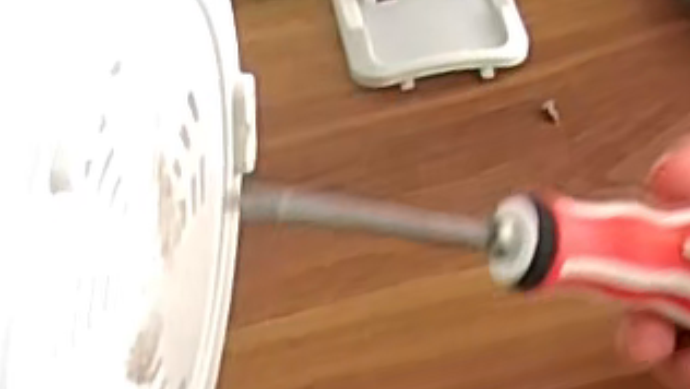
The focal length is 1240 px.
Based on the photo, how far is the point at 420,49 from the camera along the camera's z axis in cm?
48.4

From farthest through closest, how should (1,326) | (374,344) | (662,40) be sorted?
(662,40), (374,344), (1,326)

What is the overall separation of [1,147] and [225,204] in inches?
6.09

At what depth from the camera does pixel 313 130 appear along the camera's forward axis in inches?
18.59

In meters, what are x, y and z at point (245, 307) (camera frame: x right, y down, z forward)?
(-0.033, 0.038, 0.420)

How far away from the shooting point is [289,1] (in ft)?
1.690

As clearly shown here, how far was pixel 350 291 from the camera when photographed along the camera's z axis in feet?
1.400

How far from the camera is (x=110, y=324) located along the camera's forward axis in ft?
0.901

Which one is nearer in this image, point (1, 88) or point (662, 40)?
point (1, 88)

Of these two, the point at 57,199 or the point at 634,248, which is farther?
the point at 634,248

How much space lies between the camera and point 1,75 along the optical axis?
217mm

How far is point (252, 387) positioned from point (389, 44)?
0.155m

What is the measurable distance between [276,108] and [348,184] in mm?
48

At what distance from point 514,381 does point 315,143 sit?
12.4cm

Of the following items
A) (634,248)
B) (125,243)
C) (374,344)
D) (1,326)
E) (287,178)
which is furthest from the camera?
(287,178)

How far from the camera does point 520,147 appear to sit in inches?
18.34

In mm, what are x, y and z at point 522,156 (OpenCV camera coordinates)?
(67, -14, 463)

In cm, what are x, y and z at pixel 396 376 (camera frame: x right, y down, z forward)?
(1.7, 5.9, 40.4)

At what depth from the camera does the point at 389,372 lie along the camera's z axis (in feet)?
1.330

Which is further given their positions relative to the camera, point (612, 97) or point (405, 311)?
point (612, 97)

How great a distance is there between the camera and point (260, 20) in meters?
0.509

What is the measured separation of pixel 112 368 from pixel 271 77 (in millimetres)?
227

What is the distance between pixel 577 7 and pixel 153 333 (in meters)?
0.272
